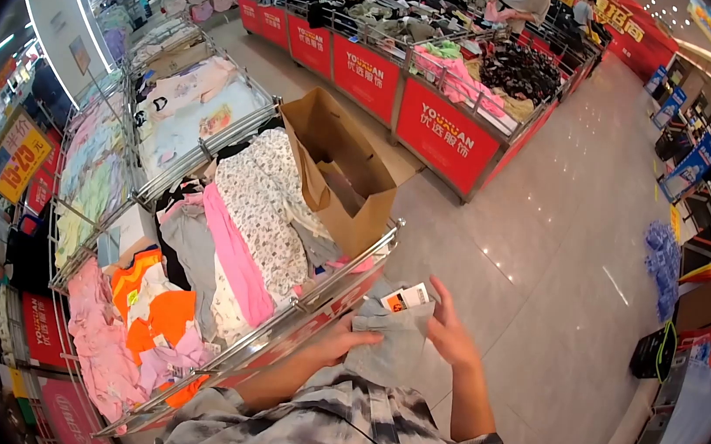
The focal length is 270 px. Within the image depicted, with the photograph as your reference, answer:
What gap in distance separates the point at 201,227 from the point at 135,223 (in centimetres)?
29.5

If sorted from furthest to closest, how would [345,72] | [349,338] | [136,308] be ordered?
1. [345,72]
2. [136,308]
3. [349,338]

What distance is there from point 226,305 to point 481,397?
2.426ft

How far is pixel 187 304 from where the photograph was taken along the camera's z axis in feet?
2.387

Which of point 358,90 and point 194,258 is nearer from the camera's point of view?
point 194,258

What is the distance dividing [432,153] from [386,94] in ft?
1.721

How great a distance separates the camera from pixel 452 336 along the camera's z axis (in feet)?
1.186

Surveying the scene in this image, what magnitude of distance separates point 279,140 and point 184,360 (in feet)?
2.730

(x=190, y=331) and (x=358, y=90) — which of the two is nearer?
(x=190, y=331)

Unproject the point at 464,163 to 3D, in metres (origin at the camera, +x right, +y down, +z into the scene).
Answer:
(0.659, -0.355, 1.496)

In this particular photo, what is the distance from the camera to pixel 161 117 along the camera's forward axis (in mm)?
1143

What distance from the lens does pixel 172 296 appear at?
2.380 ft

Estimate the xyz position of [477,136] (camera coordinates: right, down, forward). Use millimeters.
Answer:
(652, -458, 1281)

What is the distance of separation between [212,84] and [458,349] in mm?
1623

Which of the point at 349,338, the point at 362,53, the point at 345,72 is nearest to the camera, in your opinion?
the point at 349,338

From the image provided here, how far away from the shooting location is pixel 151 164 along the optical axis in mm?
1002

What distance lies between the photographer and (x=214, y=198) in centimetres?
86.1

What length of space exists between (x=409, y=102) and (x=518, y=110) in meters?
0.683

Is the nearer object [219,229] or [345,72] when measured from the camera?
[219,229]

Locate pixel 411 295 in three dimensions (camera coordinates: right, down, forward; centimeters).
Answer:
(8.7, 11.4, 40.1)

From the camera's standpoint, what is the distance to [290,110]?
0.531m

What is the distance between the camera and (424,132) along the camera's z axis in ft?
5.353

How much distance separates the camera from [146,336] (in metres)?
0.650
